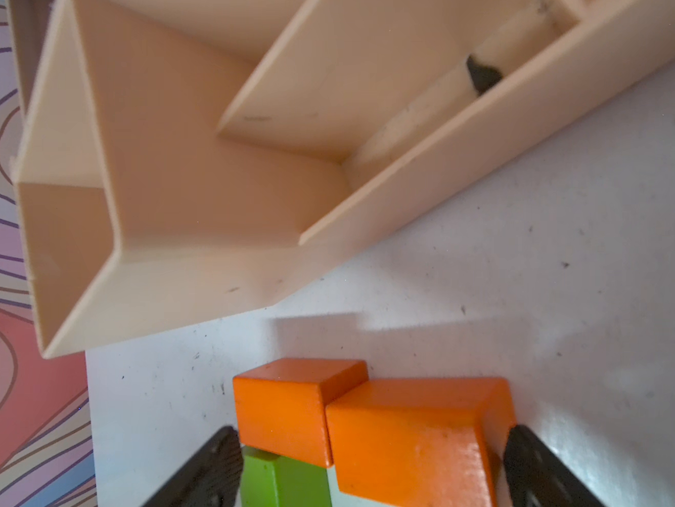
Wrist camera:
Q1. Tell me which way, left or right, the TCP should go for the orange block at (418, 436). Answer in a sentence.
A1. To line up with the orange block at (418, 436), the gripper must shift right.

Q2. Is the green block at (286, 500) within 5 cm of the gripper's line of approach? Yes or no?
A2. no

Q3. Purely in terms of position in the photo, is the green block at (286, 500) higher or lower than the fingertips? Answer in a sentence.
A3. The green block at (286, 500) is lower in the photo.

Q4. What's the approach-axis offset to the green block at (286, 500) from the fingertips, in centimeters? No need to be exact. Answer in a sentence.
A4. Projected onto the approach axis, the distance from the fingertips to the green block at (286, 500) comes to 3 cm.

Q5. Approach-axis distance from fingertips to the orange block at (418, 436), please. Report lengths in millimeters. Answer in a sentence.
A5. Looking down the gripper's axis, the fingertips are behind the orange block at (418, 436) by 8 mm.

